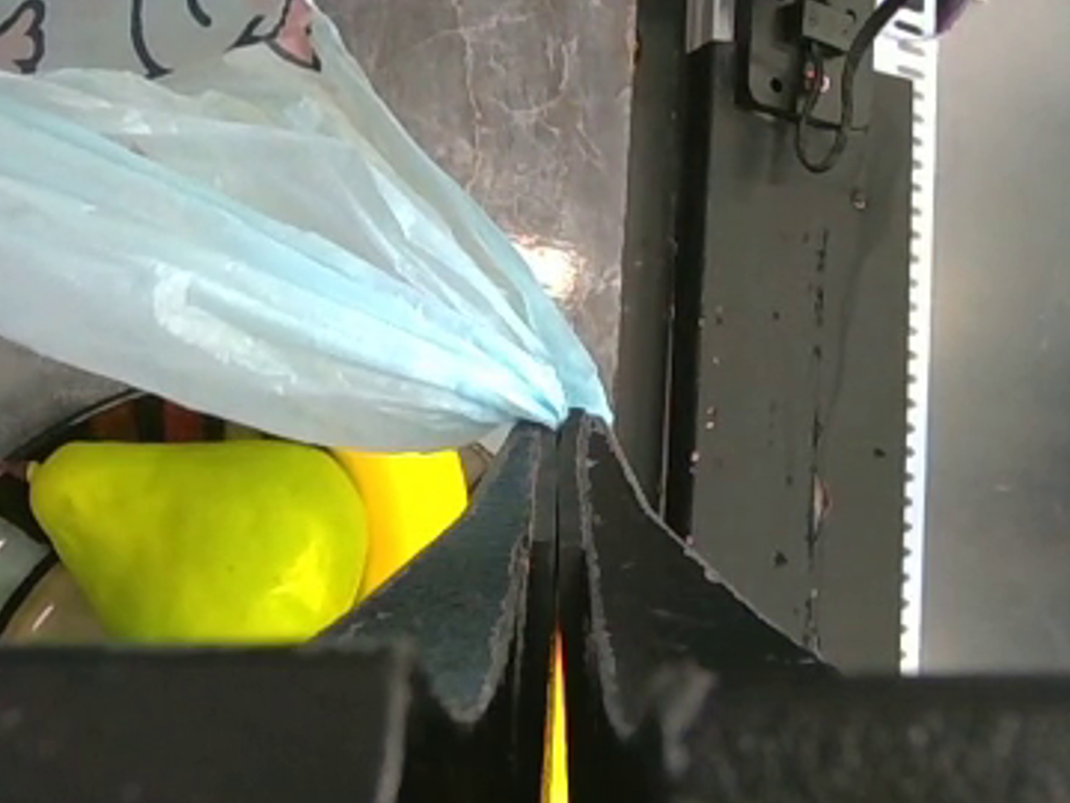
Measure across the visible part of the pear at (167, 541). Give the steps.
Real size ~ 8.0 cm
Opposite edges: (54, 541), (367, 541)
Apparent size = 367 - 54 = 313 px
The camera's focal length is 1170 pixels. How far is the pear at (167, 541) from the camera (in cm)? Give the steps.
Distance = focal length * real size / apparent size = 1170 * 8.0 / 313 = 29.9 cm
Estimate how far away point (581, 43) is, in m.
0.448
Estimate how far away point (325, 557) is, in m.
0.303
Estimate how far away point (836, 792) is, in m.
0.031
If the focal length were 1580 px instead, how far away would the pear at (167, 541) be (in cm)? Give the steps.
Distance = focal length * real size / apparent size = 1580 * 8.0 / 313 = 40.4 cm
